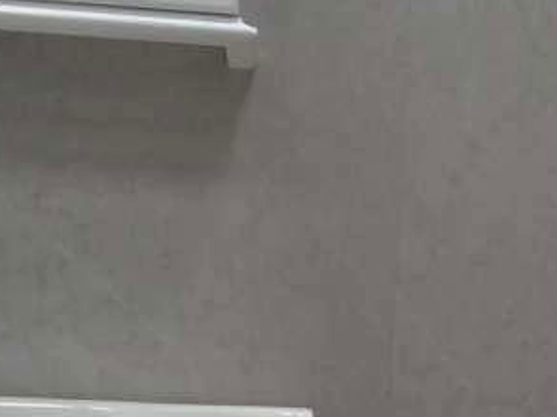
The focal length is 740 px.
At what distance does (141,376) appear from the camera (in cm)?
80.3

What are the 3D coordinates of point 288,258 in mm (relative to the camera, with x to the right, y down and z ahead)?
(12, 57, 814)

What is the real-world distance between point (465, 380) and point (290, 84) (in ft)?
1.261

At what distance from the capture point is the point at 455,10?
0.822 metres

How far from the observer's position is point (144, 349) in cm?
80.5

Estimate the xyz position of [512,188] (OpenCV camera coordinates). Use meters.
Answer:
(0.263, -0.022, 0.819)

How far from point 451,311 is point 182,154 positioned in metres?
0.345

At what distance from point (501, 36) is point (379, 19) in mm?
136

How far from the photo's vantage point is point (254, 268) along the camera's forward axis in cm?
81.2

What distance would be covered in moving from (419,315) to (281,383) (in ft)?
0.569

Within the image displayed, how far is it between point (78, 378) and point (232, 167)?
0.931ft

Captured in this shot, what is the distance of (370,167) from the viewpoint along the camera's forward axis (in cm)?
81.7

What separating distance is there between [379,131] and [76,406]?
0.440 m

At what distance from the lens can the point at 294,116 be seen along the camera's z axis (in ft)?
2.678

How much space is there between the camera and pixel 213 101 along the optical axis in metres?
0.814

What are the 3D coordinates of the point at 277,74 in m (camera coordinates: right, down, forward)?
(0.000, -0.142, 0.817)

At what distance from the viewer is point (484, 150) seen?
2.687 feet

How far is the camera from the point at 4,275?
0.800m
